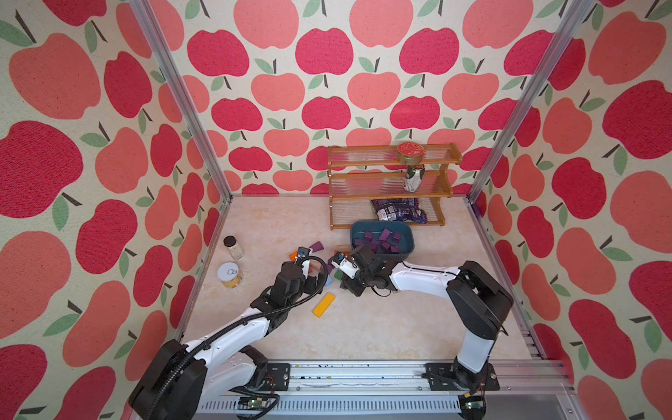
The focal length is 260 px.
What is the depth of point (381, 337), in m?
0.832
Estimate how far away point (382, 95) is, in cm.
92.9
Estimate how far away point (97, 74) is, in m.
0.583
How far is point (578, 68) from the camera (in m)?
0.721
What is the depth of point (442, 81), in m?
0.887
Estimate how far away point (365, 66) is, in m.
0.858
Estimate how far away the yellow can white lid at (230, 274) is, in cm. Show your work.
True span ≈ 10.0 cm
Endpoints: (220, 264), (239, 283)
Apparent span = √((239 − 220)² + (283 − 264)²) = 27 px
Distance from the camera = focal length × true span ÷ apparent span = 260 × 10.0 ÷ 27 = 96.3 cm
